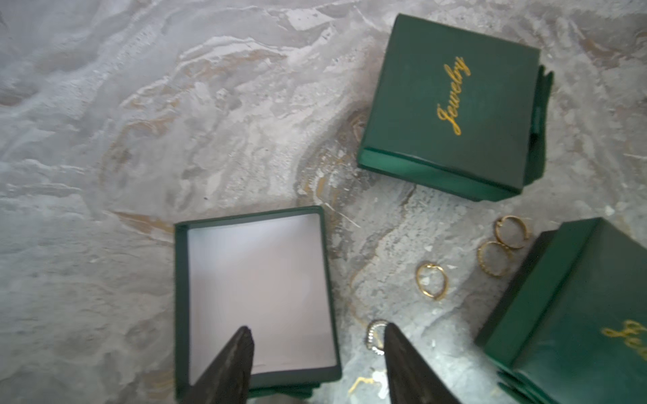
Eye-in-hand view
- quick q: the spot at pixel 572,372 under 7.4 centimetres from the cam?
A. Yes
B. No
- B
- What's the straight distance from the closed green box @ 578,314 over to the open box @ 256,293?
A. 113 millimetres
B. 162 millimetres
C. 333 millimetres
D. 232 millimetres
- B
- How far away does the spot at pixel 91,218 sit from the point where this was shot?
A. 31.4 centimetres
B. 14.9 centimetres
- B
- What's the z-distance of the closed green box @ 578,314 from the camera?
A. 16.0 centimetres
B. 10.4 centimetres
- B
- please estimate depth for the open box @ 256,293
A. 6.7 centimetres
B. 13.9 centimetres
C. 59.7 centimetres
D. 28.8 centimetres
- B
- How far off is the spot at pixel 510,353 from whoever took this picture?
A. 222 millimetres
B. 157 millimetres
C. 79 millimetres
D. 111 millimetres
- D
